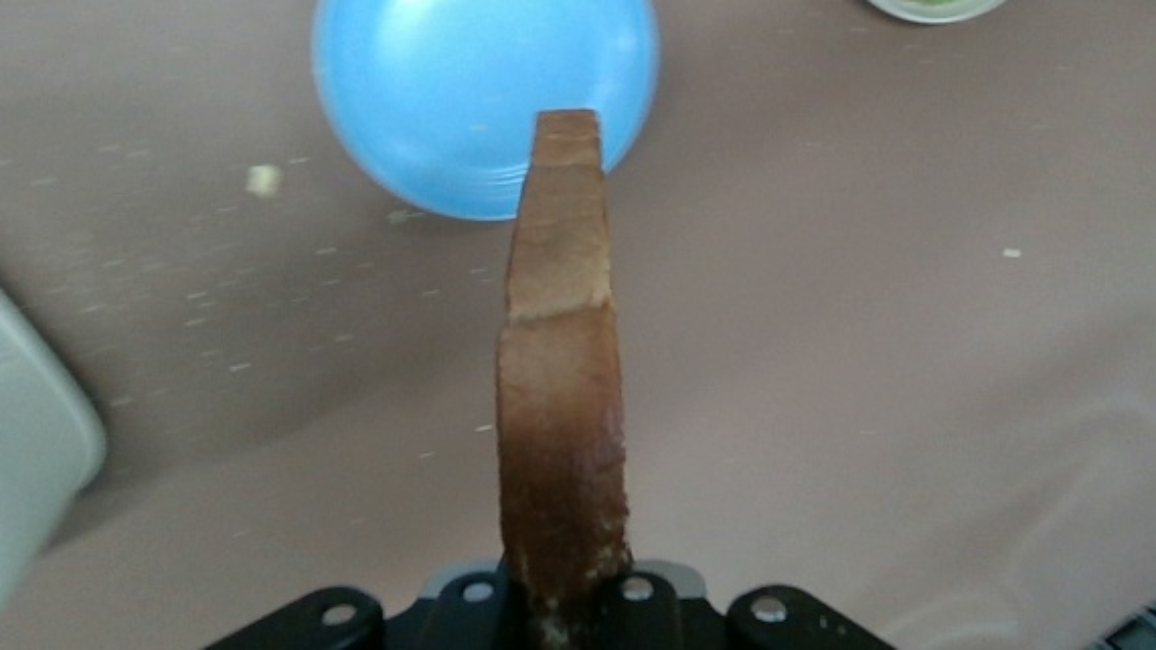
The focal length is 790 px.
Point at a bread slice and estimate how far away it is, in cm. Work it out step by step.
Location: (557, 349)
Endpoints: (496, 412), (620, 405)
Size in pixels = sqrt((620 - 496)**2 + (412 - 405)**2) = 124 px
Actual size ~ 1.9 cm
Depth = focal length * actual size / size in pixels = 790 * 1.9 / 124 = 12.1 cm
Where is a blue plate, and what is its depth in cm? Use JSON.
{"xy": [480, 9], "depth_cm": 47.2}
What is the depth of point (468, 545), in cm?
58.9
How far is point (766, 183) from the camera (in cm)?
57.4
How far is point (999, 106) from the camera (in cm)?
61.4
